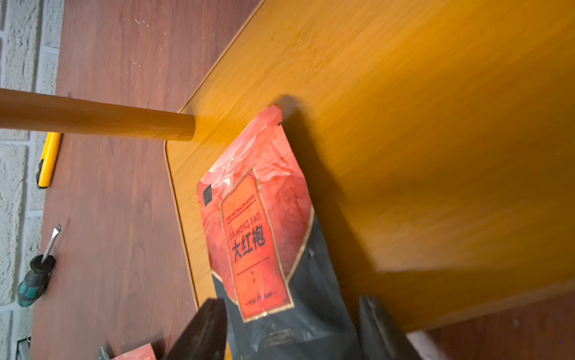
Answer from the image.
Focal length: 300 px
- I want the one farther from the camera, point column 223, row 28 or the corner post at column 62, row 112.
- Point column 223, row 28
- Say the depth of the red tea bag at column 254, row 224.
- Roughly 12.8 centimeters
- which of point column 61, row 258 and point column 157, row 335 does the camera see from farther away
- Point column 61, row 258
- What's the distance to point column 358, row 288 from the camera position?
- Roughly 10.6 centimeters
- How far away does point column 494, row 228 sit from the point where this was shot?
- Roughly 7.9 centimeters
